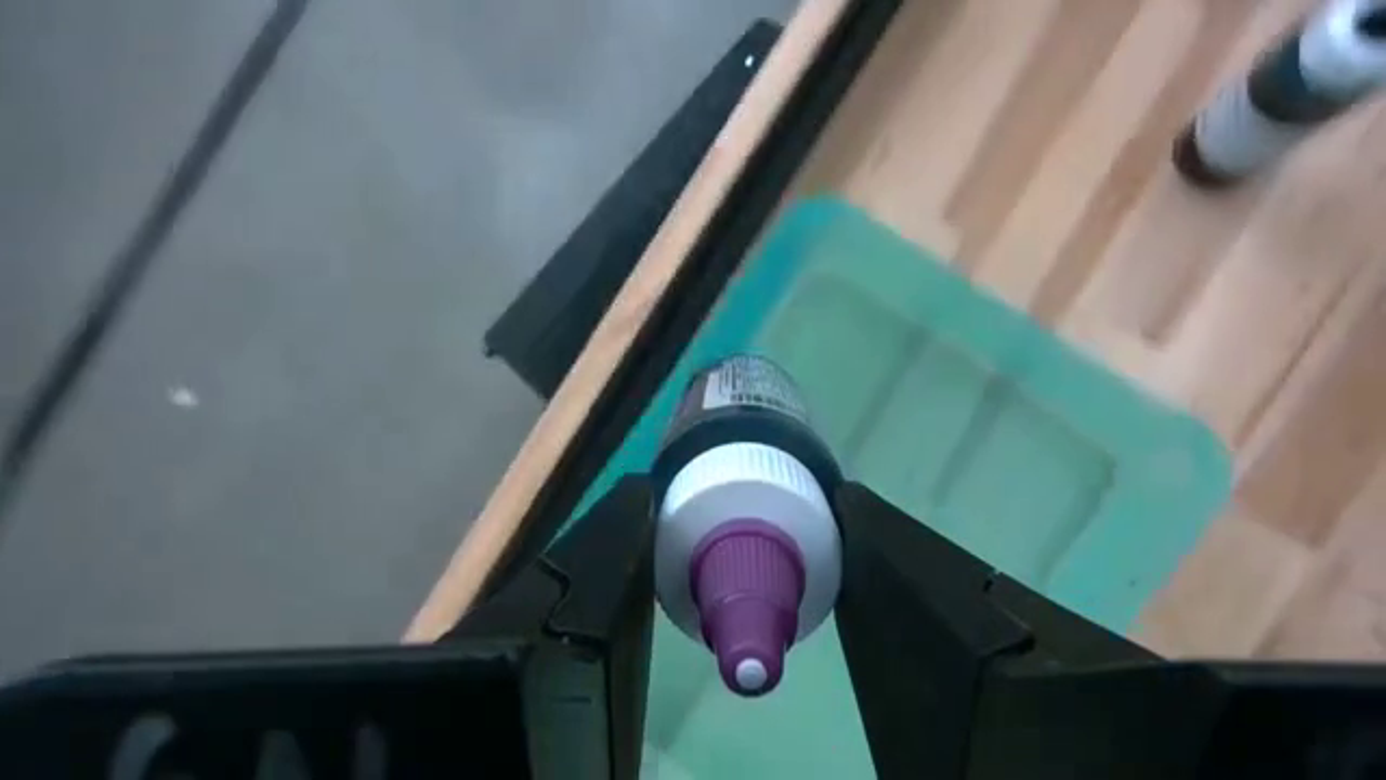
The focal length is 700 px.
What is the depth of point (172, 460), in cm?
137.4
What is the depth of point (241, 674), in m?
0.04
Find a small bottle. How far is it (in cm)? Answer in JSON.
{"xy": [748, 542], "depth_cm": 8.9}
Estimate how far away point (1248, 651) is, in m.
0.29
